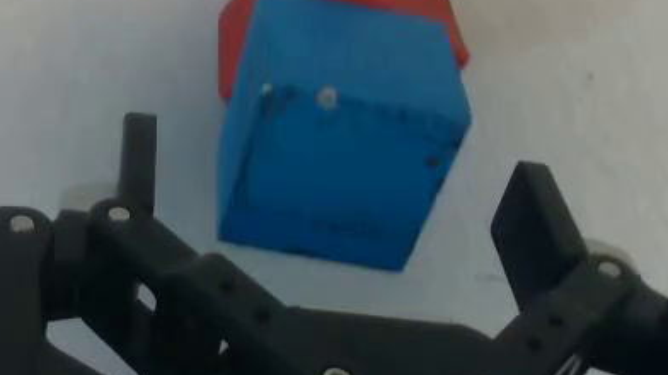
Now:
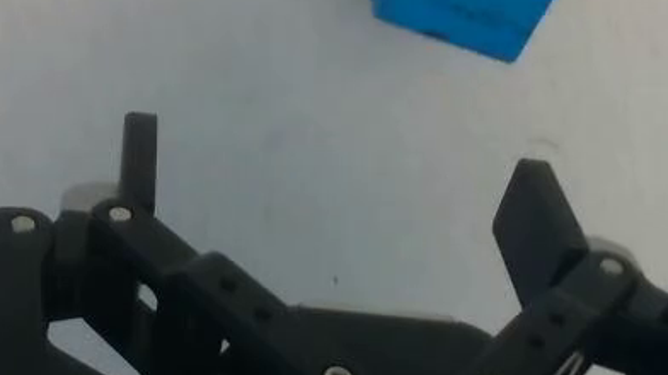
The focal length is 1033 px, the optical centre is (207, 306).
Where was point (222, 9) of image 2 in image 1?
[89, 181]
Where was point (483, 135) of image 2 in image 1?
[422, 277]
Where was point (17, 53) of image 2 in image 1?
out of view
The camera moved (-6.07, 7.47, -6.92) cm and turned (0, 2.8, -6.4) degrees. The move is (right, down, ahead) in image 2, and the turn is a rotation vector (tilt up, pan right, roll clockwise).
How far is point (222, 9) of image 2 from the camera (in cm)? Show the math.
In image 1: (89, 181)
Lens distortion: small
Without the rotation = (89, 181) rotated by (0, -2.8, 6.4) degrees = (52, 165)
Shift in x = 52 − 222 = -170 px
Pixels from centre = 52 − 207 = -155 px
Depth = (focal length × move right − pixels from centre × move ahead) ÷ shift = (1033 × (-6.07) − (-155) × (-6.92)) ÷ (-170) = (-6270.31 − 1072.6) ÷ (-170) = -7342.91 ÷ (-170) = 43.2 cm
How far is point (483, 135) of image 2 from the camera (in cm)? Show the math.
In image 1: (422, 277)
Lens distortion: small
Without the rotation = (422, 277) rotated by (0, -2.8, 6.4) degrees = (372, 298)
Shift in y = 298 − 135 = 163 px
Pixels from centre = 298 − 306 = -8 px
Depth = (focal length × move down − pixels from centre × move ahead) ÷ shift = (1033 × 7.47 − (-8) × (-6.92)) ÷ 163 = (7716.51 − 55.36) ÷ 163 = 7661.15 ÷ 163 = 47.0 cm
